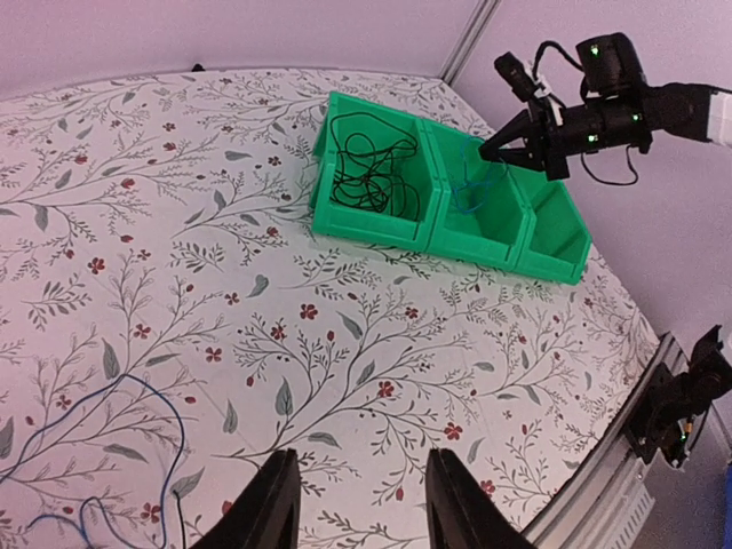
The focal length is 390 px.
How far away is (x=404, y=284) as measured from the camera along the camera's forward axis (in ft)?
1.316

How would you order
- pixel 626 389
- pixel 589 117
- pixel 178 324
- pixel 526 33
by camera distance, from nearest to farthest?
pixel 178 324 → pixel 589 117 → pixel 626 389 → pixel 526 33

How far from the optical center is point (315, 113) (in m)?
0.531

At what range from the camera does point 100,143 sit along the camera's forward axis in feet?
1.197

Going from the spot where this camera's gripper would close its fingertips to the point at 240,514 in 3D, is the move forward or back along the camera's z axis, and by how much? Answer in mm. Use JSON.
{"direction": "back", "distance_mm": 31}

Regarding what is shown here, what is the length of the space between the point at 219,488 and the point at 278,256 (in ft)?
0.703

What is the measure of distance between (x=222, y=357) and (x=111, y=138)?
0.982 ft

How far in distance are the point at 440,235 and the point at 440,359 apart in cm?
12.7

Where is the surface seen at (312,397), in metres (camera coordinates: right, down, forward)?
(-0.039, 0.103, 0.298)

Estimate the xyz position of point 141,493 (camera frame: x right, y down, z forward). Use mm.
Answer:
(-152, 154, 208)

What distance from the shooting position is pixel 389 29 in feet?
2.159

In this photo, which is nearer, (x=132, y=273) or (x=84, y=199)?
(x=132, y=273)

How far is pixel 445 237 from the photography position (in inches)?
15.74

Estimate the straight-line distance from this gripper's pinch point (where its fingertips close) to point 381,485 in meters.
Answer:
0.215

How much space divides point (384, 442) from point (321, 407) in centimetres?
5.9

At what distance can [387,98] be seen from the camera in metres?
0.636

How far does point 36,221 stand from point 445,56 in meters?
0.836

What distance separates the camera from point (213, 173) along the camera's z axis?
397 mm

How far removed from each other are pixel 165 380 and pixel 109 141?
294mm

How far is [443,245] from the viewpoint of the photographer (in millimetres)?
402

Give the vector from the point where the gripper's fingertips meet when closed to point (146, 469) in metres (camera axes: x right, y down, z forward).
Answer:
(-0.151, 0.088, 0.126)

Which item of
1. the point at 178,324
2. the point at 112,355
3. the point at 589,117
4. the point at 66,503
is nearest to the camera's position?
the point at 66,503

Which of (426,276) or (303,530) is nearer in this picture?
(303,530)

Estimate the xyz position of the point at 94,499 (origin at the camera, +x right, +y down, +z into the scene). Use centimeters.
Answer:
(-18.4, 15.8, 19.1)

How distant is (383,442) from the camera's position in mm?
296

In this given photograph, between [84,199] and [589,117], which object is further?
[589,117]

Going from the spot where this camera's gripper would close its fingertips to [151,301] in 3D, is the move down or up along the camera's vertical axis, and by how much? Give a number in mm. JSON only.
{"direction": "up", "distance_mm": 25}
